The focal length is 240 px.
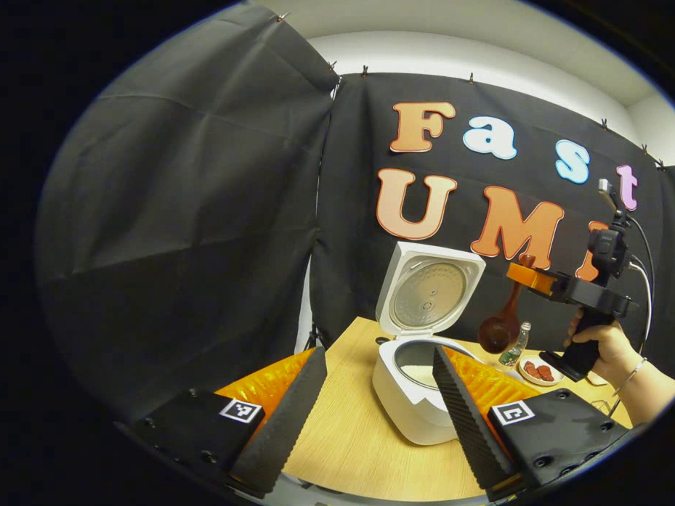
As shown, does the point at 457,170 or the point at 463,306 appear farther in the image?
the point at 457,170

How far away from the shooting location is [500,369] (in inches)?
20.24

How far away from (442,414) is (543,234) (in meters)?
0.86

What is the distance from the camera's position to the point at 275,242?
0.87 metres

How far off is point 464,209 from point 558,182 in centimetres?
47.4

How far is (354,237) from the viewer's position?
1051mm

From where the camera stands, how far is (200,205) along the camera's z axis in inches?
21.35

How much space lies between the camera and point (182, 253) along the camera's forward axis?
514mm

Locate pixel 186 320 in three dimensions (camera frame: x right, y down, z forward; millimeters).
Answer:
(-446, 209, 539)

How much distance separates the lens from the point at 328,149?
1.01 metres

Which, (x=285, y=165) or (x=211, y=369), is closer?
(x=211, y=369)

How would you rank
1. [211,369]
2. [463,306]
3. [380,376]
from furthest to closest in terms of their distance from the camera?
[211,369], [463,306], [380,376]

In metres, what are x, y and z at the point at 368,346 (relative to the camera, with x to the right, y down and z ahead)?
(0.093, 0.357, 0.719)

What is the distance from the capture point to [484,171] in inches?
29.20

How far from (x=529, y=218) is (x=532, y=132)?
0.47 meters

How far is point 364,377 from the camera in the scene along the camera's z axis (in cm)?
55.2

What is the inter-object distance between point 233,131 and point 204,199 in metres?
0.25

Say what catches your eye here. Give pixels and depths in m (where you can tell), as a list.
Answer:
- dark brown wooden spoon (502, 323): 0.322 m
- white rice cooker (416, 385): 0.348 m
- light wooden counter (358, 443)
